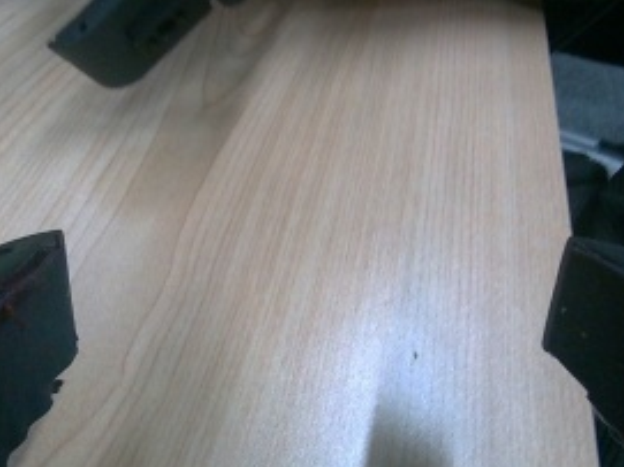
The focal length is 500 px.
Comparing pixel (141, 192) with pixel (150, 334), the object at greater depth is pixel (141, 192).
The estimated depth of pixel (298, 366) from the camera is 0.121 meters.
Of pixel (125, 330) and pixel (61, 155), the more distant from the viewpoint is pixel (61, 155).
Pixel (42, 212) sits 0.132 meters from the camera.
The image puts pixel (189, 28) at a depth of 0.139 meters.
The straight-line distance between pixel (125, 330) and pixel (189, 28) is 0.085 meters.
